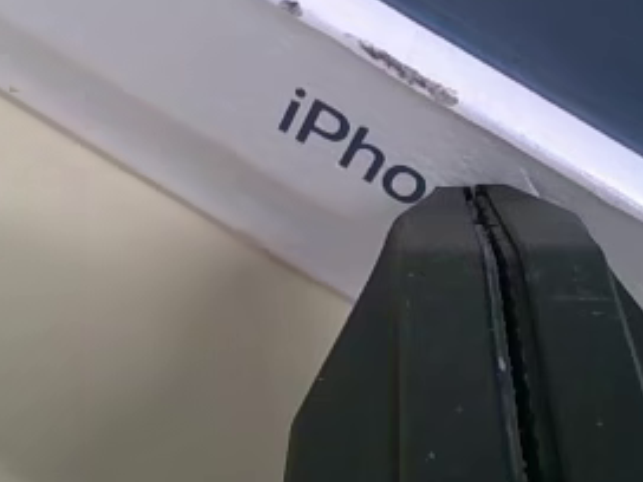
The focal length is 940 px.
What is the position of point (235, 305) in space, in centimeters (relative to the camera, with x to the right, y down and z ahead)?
(-1.1, 0.8, 12.6)

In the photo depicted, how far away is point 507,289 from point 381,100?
1.20 inches

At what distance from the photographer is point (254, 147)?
0.11m

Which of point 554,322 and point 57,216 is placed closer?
point 554,322

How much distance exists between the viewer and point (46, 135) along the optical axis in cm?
12.9

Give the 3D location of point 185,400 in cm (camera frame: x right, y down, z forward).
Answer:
(-1.6, 1.9, 11.5)

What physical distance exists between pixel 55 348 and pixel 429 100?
0.174 ft

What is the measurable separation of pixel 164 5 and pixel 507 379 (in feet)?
0.19

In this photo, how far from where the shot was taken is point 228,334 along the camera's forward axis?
4.84 inches

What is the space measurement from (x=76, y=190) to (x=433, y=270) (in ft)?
0.22

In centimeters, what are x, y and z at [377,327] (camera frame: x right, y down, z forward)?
(0.4, 0.7, 7.4)

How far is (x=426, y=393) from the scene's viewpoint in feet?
0.21

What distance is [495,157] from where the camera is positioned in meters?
0.10

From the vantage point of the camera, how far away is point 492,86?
9.7 cm

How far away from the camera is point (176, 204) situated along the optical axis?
0.13 m

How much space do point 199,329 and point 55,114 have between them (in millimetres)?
35

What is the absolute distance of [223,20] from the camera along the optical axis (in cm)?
9.8

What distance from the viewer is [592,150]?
0.315ft

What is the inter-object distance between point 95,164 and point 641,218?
73 mm
